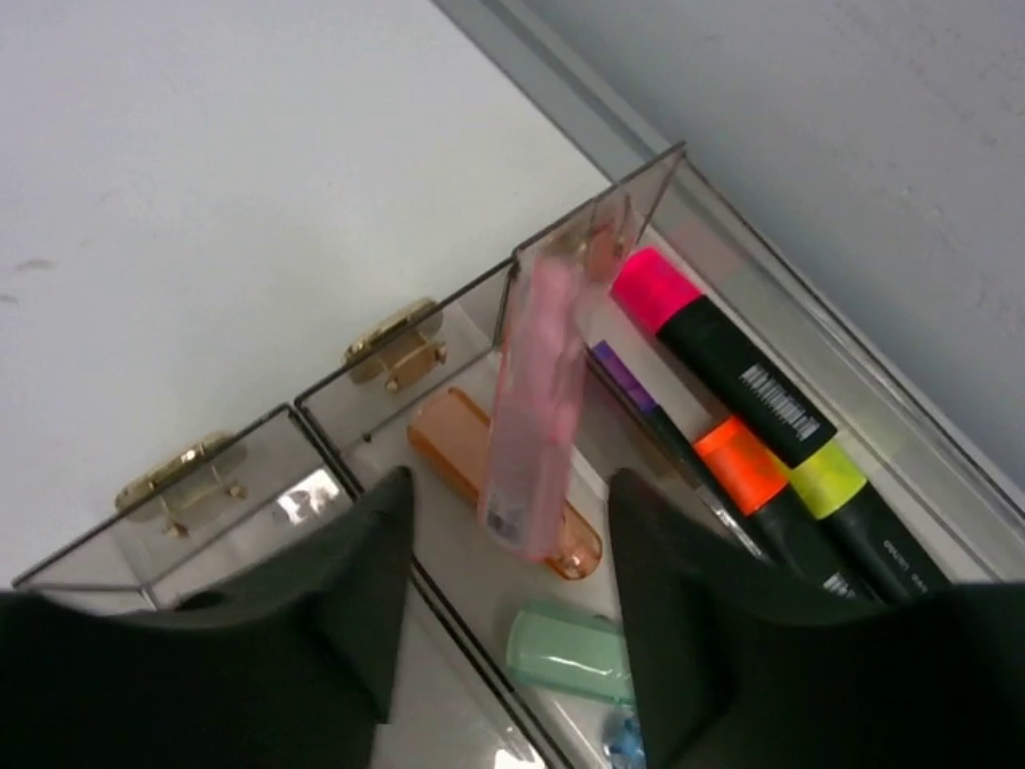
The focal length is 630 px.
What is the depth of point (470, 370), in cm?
25.0
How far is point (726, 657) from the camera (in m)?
0.064
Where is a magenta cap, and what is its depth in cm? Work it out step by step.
Pixel: (652, 292)
Edge pixels: (623, 265), (675, 313)
Size in pixels = √((675 - 623)² + (313 - 265)²) = 71 px
Physical size ≈ 2.9 cm
Distance = focal length × physical size / size in pixels = 630 × 2.9 / 71 = 25.7 cm
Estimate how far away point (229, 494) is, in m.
0.200
